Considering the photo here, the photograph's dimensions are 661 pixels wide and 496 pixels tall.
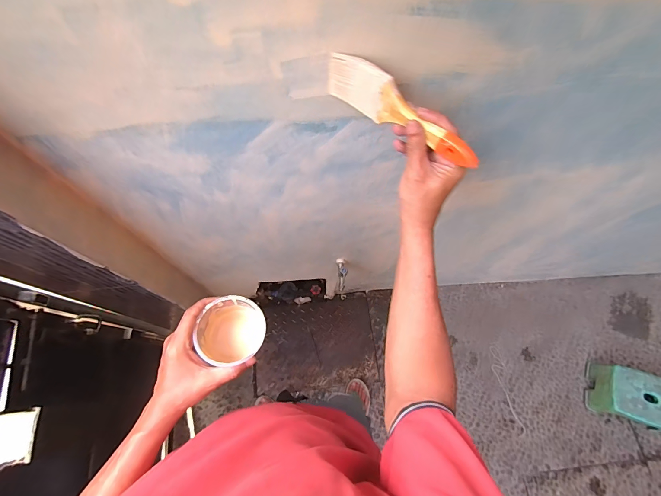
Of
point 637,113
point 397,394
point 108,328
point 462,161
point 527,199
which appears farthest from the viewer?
point 108,328

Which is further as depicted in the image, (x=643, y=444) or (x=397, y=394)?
(x=643, y=444)

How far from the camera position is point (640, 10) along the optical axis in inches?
14.50

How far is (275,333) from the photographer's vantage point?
1.45 m

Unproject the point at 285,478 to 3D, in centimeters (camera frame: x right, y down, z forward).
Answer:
(-3.7, 18.7, 26.0)

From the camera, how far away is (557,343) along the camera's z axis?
145.6cm

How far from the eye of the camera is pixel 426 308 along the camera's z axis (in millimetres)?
408

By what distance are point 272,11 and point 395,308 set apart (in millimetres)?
371

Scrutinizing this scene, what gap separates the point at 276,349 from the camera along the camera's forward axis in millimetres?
1438

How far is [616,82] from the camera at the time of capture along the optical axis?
1.538 ft

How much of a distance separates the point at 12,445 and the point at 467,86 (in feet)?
3.65

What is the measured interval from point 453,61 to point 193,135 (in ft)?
1.24

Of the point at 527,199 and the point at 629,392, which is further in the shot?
the point at 629,392

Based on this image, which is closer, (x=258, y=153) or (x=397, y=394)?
(x=397, y=394)

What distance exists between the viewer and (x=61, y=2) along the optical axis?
30.1 centimetres

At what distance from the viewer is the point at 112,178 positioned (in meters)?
0.57

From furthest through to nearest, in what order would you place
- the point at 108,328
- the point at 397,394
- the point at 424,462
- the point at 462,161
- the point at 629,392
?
the point at 629,392 > the point at 108,328 > the point at 397,394 > the point at 462,161 > the point at 424,462

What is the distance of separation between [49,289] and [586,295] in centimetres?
199.8

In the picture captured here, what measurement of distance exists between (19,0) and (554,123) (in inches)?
27.87

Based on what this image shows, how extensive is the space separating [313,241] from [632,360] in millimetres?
1518

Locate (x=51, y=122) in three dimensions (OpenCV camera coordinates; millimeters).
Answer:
(-385, -173, 431)

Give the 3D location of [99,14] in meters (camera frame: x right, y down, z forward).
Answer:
(-0.233, -0.235, 0.316)

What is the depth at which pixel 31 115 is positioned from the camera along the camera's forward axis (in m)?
0.42
